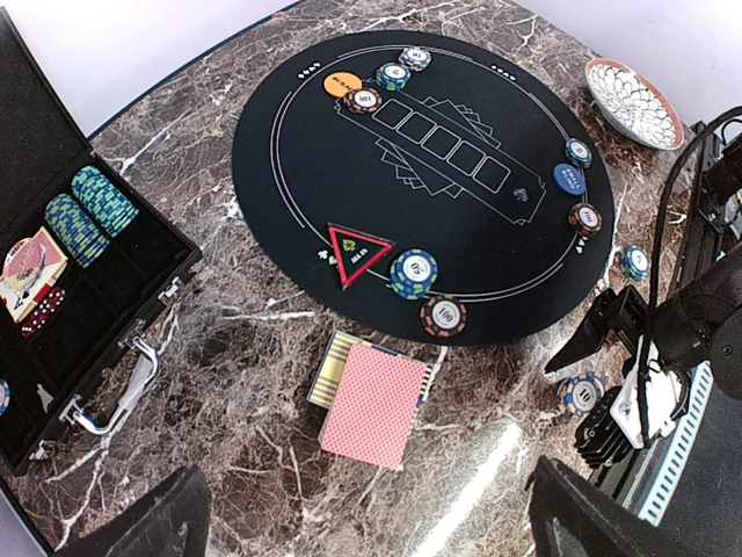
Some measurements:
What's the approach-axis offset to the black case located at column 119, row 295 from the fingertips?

23.3 centimeters.

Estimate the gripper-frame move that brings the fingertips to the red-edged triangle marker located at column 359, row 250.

0.5 centimeters to the left, then 4.2 centimeters down, then 29.9 centimeters forward.

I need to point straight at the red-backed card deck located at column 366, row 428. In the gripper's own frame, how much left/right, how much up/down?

0.1 centimeters to the right, then 13.7 centimeters down.

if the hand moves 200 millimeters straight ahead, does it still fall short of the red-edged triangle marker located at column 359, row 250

Yep.

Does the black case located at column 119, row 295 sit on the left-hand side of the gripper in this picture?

Yep.

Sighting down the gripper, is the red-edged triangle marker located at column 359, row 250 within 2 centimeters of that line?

Nope.

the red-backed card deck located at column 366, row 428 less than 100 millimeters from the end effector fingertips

Nope.

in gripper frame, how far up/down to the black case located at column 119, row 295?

6.1 centimeters down.

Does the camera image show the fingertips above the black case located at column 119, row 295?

Nope.

